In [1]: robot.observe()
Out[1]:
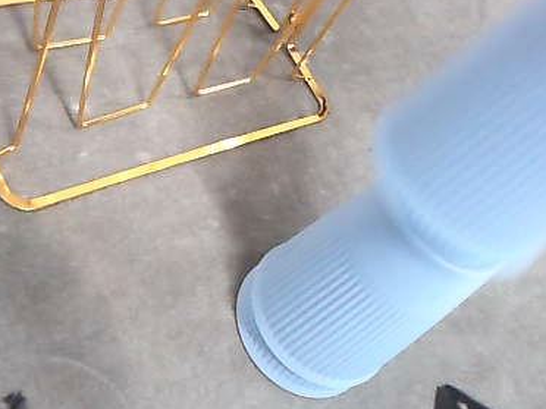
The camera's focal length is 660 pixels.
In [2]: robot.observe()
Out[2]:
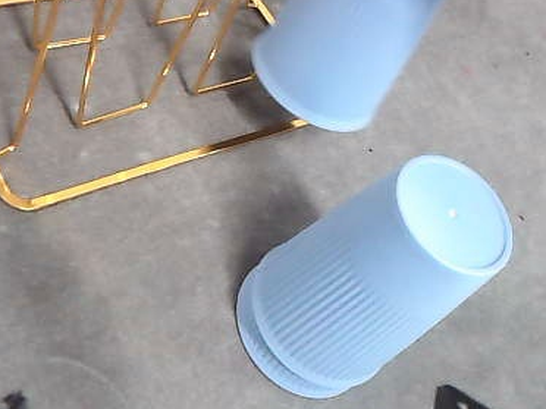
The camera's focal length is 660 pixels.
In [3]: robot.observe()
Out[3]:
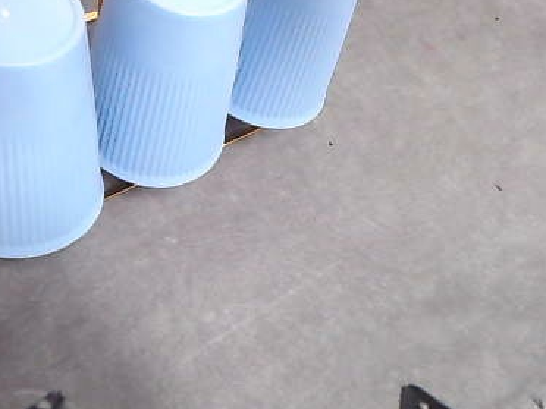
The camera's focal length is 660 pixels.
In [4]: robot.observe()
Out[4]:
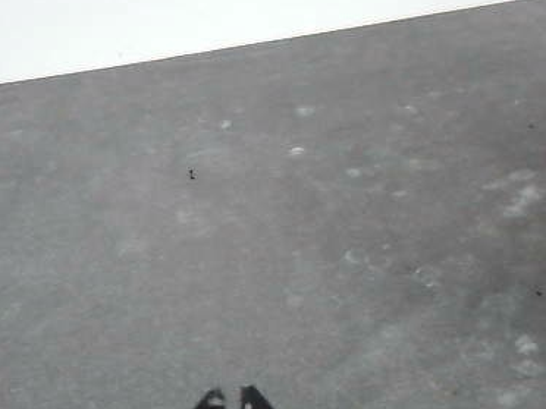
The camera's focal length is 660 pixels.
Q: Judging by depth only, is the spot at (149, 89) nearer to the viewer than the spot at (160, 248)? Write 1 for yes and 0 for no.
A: 0
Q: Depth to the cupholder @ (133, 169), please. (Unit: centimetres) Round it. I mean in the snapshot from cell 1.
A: I'd estimate 37 centimeters.
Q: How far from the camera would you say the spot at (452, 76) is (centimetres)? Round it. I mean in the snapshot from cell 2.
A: I'd say 55 centimeters.
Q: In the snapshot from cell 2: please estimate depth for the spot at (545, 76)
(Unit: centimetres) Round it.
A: 60 centimeters from the camera.
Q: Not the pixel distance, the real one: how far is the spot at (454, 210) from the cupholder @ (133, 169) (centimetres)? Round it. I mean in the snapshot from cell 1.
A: 19 centimeters or so.
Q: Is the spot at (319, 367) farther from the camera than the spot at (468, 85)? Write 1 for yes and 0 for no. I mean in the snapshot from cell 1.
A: 1
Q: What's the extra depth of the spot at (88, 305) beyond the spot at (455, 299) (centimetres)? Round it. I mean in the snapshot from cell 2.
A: 4 centimeters.
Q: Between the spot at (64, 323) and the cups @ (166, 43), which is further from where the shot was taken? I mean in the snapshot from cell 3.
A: The farther one is the spot at (64, 323).
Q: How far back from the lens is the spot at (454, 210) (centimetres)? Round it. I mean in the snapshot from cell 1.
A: Roughly 24 centimeters from the viewpoint.
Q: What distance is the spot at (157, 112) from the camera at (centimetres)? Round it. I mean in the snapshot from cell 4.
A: It's about 57 centimeters away.
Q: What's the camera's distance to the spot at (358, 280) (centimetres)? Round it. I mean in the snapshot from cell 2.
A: Somewhere near 28 centimeters.
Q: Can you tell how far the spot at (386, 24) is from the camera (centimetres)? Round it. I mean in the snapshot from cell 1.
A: Roughly 54 centimeters from the viewpoint.
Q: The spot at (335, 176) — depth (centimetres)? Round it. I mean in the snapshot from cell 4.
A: Estimated at 44 centimeters.
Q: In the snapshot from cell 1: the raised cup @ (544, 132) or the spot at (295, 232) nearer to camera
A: That's the raised cup @ (544, 132).
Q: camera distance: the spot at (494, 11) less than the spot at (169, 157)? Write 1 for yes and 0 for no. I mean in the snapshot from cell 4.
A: 0
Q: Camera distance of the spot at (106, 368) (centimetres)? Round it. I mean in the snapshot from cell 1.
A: 31 centimeters, roughly.
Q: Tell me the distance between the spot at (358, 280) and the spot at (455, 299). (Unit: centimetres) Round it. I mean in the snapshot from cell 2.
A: approx 4 centimeters
